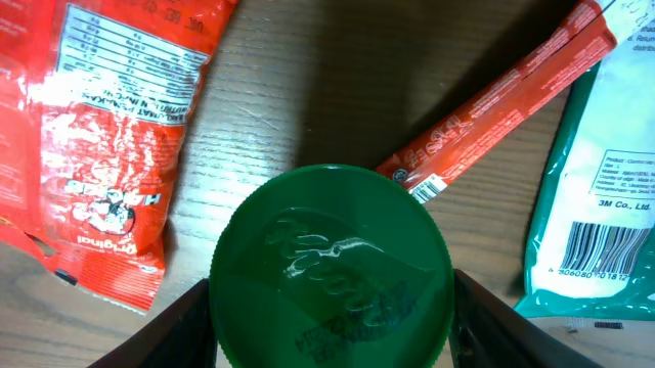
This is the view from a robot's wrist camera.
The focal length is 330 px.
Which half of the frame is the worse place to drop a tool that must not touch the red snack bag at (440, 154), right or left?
Right.

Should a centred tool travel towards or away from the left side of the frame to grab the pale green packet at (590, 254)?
Away from.

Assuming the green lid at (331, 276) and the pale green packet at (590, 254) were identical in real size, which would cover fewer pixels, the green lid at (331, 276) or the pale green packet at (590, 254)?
The pale green packet.

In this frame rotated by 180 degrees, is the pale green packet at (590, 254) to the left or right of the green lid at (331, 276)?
Left.

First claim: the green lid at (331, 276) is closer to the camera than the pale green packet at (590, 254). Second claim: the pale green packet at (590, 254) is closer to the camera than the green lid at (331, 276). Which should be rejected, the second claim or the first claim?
The second claim.

